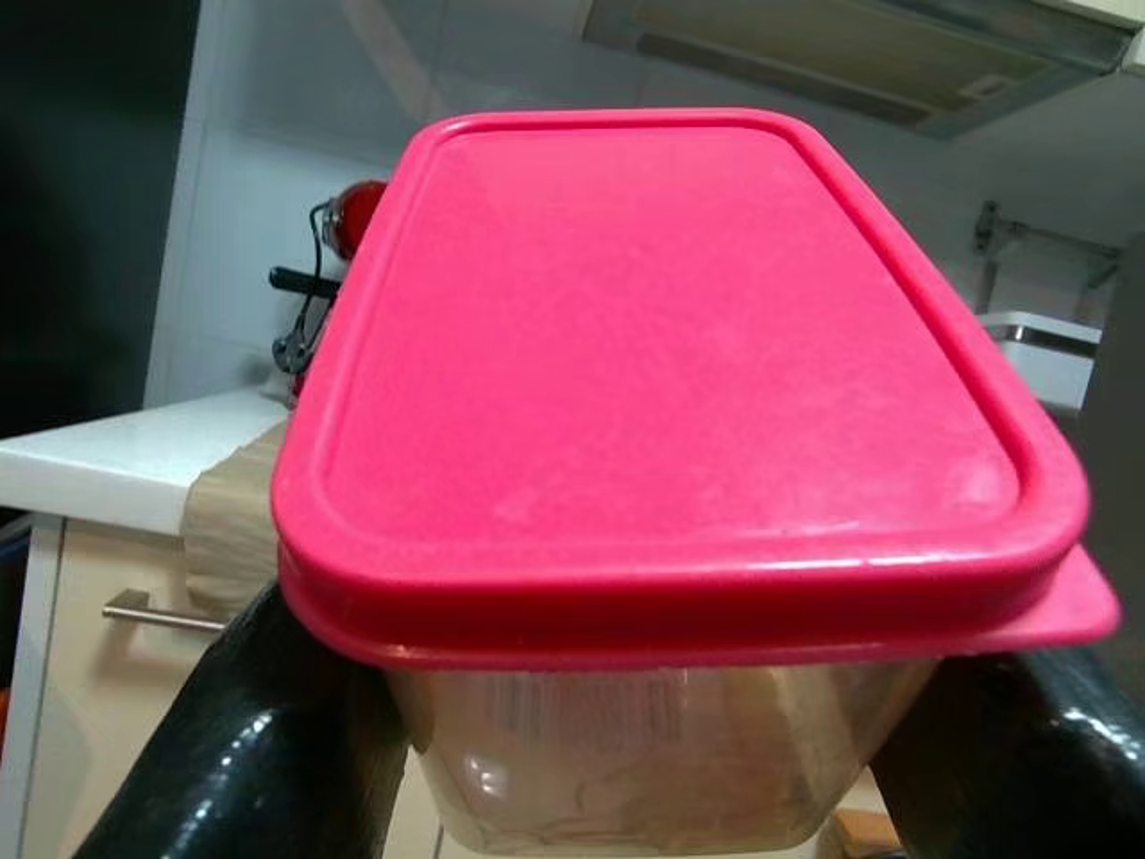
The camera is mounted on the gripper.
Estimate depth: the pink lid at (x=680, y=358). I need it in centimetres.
6.2 cm
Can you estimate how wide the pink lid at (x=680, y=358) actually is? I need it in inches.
2.3 in
